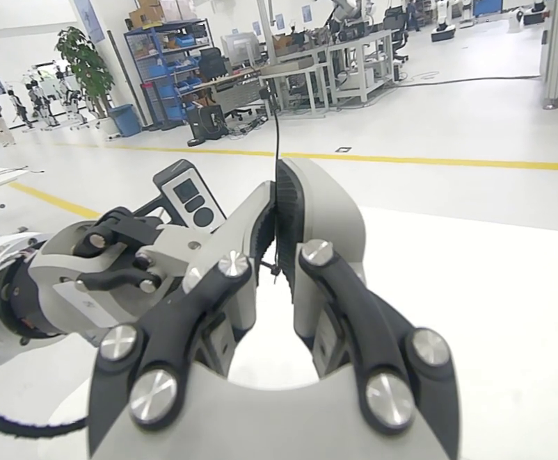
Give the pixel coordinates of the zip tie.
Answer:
[277, 128]

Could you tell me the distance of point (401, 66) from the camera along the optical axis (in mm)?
4586

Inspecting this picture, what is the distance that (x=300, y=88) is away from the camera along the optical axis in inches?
160.83

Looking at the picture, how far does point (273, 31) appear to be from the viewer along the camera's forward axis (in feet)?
14.947

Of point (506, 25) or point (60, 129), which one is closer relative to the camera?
point (506, 25)

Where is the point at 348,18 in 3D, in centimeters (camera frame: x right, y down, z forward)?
(87.3, -265.2, 346.5)

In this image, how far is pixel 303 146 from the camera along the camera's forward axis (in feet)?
9.860

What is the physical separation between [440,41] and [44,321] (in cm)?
676.9

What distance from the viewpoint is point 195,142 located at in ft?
12.917

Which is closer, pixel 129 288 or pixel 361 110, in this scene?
pixel 129 288

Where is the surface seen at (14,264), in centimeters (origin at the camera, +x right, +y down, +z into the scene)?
(-16.0, 1.8, 19.1)

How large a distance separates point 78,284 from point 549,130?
2973mm

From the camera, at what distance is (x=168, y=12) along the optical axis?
14.057ft

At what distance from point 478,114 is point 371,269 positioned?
3020mm

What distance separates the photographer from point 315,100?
4.121m

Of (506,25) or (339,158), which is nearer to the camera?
(339,158)

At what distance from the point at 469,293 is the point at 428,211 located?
1.413 m

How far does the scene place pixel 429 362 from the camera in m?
0.071
